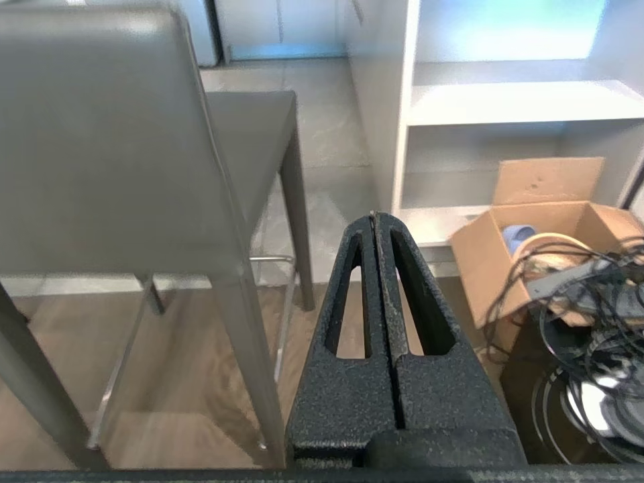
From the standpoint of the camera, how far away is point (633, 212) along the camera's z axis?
1012 millimetres

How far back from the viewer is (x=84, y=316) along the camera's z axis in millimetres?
1126

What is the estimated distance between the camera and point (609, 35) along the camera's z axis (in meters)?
1.029

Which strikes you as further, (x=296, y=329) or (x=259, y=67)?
(x=259, y=67)

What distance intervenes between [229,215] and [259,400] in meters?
0.320

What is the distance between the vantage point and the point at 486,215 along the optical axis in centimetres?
101.6

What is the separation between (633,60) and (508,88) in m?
0.286

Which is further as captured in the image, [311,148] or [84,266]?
[311,148]

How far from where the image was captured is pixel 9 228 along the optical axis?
0.427m

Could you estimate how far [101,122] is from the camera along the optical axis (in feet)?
1.149

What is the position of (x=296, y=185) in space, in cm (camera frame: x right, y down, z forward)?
(-5.3, -11.6, 90.3)

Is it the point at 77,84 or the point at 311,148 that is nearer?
the point at 77,84

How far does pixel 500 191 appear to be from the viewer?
1001 mm

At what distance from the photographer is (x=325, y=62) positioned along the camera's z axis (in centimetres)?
246.0

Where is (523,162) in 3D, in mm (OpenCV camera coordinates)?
(453, -178, 953)

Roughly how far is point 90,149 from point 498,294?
758 mm

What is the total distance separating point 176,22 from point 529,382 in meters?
0.778

